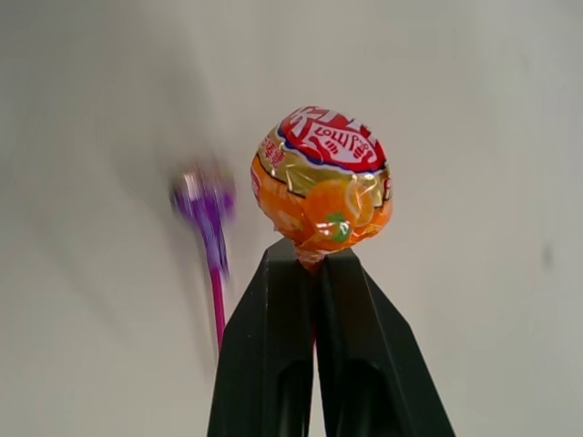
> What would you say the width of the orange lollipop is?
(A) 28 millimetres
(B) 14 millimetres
A
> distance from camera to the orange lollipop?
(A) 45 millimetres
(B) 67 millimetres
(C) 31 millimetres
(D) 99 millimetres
B
